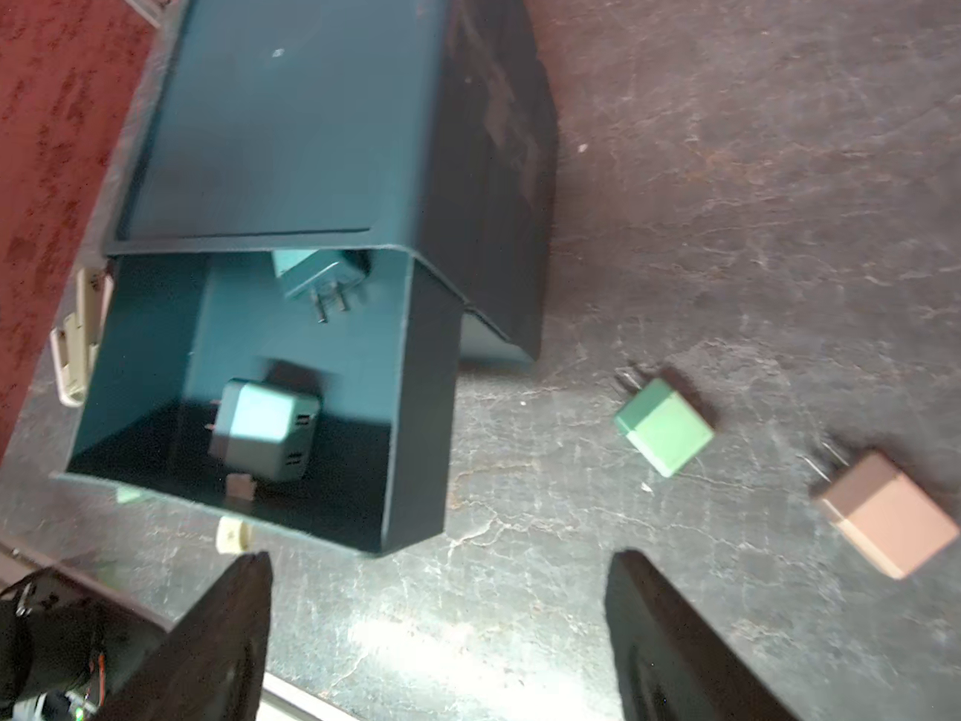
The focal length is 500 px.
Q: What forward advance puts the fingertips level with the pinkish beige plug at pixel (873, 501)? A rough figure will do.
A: About 128 millimetres.
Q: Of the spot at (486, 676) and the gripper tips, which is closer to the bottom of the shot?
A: The spot at (486, 676).
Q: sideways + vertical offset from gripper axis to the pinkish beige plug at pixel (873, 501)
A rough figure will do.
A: Right: 229 millimetres / down: 116 millimetres.
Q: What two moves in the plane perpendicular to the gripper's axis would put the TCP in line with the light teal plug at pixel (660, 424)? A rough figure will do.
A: Right: 141 millimetres / down: 116 millimetres.
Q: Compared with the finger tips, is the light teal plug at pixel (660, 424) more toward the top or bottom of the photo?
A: Top.
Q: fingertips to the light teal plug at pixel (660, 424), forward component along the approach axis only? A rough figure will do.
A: About 185 millimetres.
